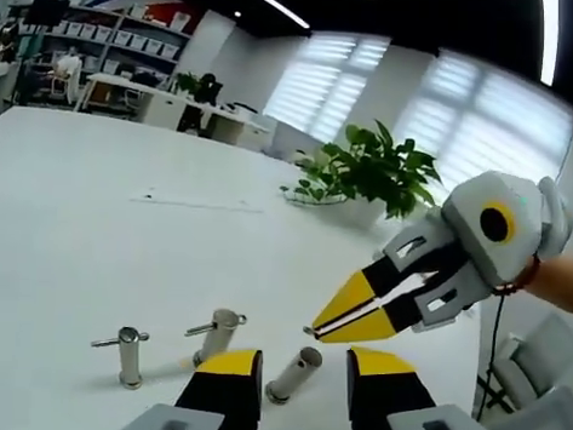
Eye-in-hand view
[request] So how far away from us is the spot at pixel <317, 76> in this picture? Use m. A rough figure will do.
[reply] The depth is 3.6 m.
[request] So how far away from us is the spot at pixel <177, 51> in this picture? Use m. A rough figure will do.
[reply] The depth is 4.0 m.
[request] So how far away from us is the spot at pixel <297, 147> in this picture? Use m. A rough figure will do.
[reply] The depth is 1.8 m.
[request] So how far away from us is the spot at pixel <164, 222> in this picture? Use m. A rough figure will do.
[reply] The depth is 0.4 m.
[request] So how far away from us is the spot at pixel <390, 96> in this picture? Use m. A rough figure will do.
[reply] The depth is 2.7 m.
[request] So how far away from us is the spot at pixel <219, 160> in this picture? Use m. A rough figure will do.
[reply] The depth is 0.8 m.
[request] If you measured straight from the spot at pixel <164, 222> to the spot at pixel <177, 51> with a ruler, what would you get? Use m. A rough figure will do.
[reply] It comes to 5.3 m.
